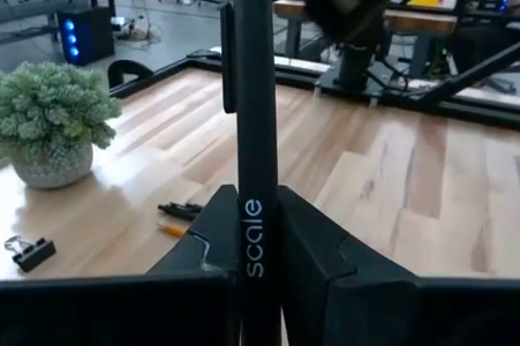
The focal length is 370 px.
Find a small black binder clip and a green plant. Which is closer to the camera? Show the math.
Small black binder clip: pixel (30, 253), depth ≈ 34.3 cm
Green plant: pixel (49, 111), depth ≈ 39.1 cm
Compare the depths: 34.3 < 39.1
Closer: small black binder clip
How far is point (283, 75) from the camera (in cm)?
78.3
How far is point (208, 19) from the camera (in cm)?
519.0
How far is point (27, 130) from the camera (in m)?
0.37
